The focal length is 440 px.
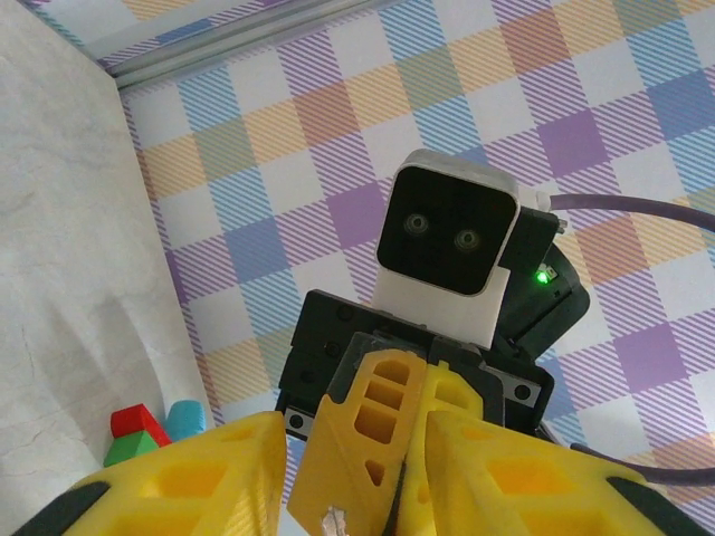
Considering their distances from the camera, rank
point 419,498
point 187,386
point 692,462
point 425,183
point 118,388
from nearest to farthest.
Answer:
point 419,498
point 425,183
point 118,388
point 187,386
point 692,462

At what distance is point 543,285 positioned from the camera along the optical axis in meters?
0.224

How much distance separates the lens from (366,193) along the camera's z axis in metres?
0.701

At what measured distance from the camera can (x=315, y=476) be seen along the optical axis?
0.108 meters

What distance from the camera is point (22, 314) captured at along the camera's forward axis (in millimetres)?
355

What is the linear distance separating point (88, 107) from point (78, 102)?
0.018 metres

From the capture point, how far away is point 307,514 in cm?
10.7

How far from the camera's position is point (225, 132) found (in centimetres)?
71.7

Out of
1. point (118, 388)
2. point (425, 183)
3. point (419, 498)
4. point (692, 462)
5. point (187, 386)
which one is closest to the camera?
point (419, 498)

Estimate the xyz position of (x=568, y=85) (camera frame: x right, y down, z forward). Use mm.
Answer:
(342, -291, 686)

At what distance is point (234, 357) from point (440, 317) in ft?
1.922

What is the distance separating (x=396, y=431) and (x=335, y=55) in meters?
0.717

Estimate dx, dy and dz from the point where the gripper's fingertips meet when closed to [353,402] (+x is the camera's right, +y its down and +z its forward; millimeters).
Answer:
(0, 0, 23)

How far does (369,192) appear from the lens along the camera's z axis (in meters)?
0.701

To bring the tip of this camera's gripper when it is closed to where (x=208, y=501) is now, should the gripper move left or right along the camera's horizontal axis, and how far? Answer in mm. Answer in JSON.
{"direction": "left", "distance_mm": 20}

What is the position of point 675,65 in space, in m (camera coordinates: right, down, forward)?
(0.503, -0.317, 0.674)

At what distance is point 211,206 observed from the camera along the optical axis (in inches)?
28.08

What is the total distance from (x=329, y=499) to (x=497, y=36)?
2.527 feet

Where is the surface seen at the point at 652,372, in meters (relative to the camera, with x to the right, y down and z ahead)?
(0.461, 0.157, 0.662)

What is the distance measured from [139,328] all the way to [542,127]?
0.648 metres

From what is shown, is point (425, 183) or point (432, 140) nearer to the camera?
point (425, 183)

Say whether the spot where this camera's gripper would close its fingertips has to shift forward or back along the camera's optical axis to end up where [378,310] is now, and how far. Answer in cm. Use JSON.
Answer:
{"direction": "forward", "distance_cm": 7.8}

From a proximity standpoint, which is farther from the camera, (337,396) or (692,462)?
(692,462)

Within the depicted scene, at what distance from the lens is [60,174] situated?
0.462 m

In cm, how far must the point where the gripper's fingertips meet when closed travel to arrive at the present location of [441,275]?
8.0

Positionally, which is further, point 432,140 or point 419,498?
point 432,140

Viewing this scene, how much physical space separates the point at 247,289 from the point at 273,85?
1.103ft
